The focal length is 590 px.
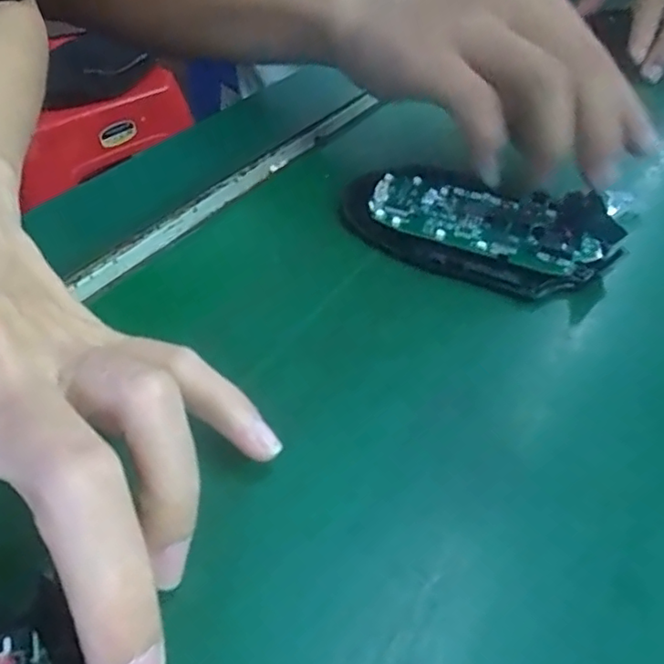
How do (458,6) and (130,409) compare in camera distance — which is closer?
(130,409)

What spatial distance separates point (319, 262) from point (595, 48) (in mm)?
171

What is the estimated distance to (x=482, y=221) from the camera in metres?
0.250

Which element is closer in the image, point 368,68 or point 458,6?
point 458,6

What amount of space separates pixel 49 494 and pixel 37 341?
0.049 m

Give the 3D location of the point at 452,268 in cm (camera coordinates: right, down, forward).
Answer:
(4.9, -2.6, 24.0)

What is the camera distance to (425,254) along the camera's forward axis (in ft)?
0.802

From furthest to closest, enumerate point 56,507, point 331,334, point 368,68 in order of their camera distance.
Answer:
point 331,334 → point 368,68 → point 56,507

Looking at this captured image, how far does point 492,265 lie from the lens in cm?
23.9

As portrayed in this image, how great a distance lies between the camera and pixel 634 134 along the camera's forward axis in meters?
0.232

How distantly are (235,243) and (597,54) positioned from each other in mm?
239

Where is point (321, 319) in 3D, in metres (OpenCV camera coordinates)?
(-0.006, -0.007, 0.356)

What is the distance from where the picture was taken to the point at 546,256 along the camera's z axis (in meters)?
0.239

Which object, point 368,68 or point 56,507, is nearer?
point 56,507

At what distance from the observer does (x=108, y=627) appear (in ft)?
0.365

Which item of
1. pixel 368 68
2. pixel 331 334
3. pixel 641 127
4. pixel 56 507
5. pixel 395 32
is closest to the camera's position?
pixel 56 507

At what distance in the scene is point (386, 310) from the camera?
0.300 m

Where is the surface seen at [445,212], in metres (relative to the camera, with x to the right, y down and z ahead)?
(0.049, -0.052, 0.256)

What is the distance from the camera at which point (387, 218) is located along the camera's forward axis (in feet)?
0.818

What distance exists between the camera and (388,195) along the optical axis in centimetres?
26.2

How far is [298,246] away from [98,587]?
0.874ft

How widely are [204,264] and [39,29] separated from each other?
16.8 centimetres
